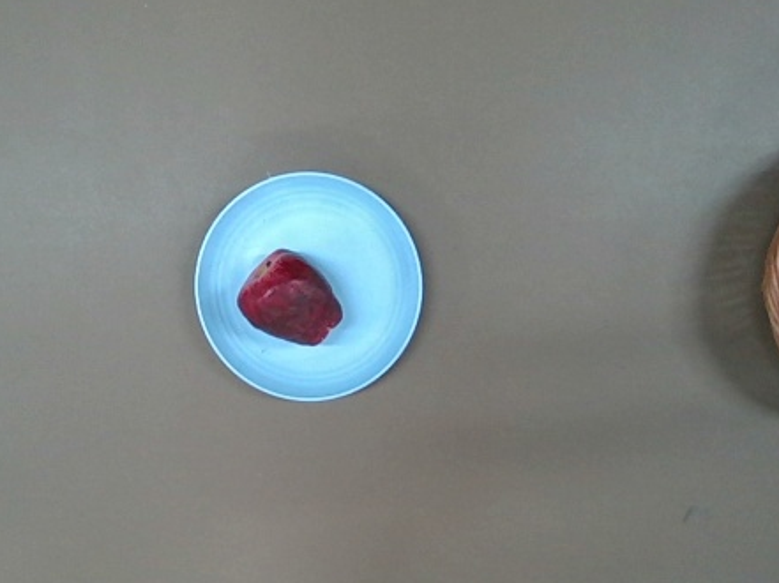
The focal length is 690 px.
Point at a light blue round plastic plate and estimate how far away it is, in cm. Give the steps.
Pixel: (322, 216)
Opposite edges: (308, 172), (308, 400)
Size in pixels = 400 - 172 = 228 px
Actual size ≈ 19.8 cm
Depth = focal length * actual size / size in pixels = 690 * 19.8 / 228 = 59.9 cm
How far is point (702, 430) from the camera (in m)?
0.638
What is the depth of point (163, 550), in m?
0.666
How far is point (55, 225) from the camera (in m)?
0.612
